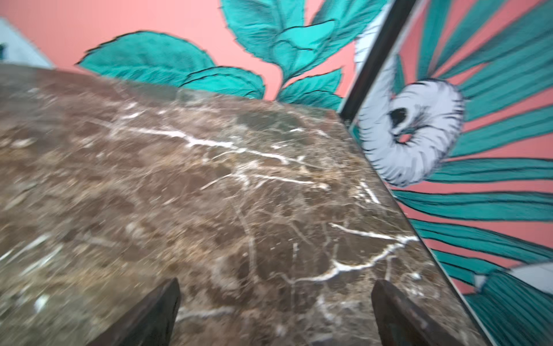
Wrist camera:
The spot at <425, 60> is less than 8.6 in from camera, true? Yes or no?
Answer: No.
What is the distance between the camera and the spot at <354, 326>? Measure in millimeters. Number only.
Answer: 160
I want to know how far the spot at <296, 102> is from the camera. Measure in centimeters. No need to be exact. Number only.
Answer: 43
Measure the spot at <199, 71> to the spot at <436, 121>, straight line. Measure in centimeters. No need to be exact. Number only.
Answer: 40
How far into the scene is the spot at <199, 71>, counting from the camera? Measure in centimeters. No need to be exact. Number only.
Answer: 36
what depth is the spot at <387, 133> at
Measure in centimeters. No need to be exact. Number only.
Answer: 37
